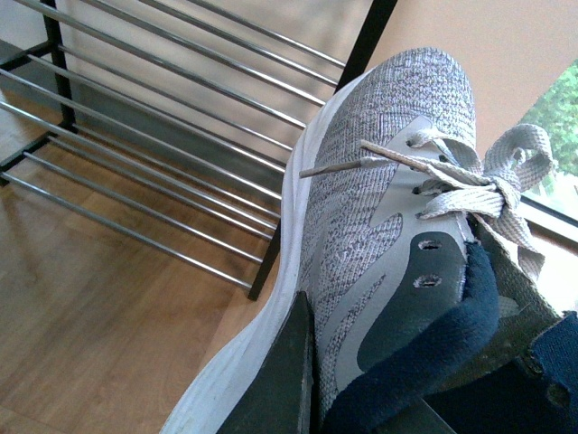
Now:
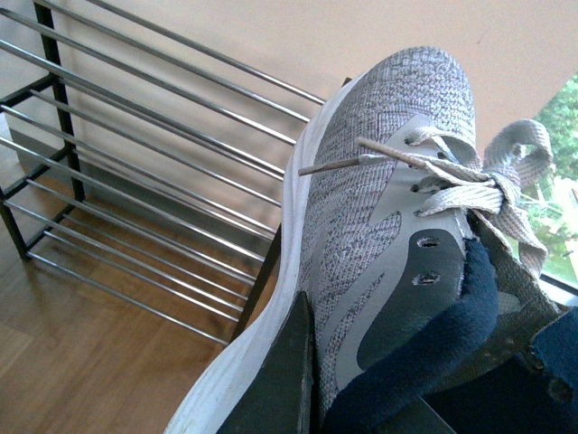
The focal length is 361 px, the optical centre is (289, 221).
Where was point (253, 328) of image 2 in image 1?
[252, 327]
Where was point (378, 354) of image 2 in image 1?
on the gripper
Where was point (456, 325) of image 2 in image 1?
on the gripper
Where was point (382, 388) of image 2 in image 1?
on the gripper
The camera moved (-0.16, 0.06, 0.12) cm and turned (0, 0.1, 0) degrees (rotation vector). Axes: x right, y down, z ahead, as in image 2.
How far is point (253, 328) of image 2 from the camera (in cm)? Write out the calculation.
Match in image 1: (252, 327)
Lens distortion: small
With the camera's turn undone = (252, 327) rotated by (0, -0.1, 0) degrees = (251, 327)
Parallax in x = 251 - 253 = -2 px, too small to triangulate
Depth by eye ~ 12.6 cm
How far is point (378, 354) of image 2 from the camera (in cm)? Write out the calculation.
Match in image 1: it moves with the camera, so can't triangulate
Depth by eye ~ 6.3 cm
